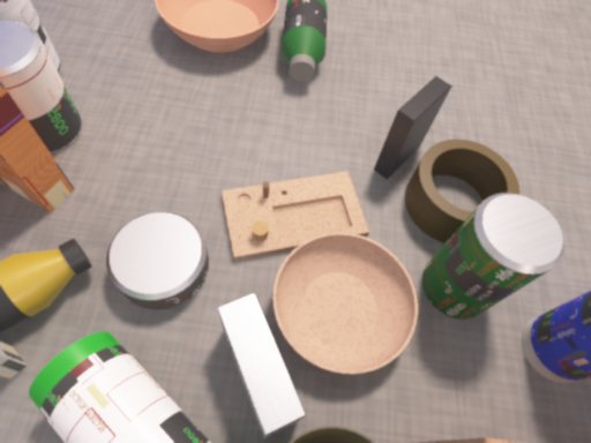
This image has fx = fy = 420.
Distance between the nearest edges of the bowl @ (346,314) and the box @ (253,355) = 12 mm
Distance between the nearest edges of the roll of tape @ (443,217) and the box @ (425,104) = 18 mm
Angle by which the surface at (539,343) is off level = 90 degrees
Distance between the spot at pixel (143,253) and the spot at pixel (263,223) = 110 mm
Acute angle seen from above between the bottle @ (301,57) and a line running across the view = 87 degrees
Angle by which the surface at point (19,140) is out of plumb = 0 degrees
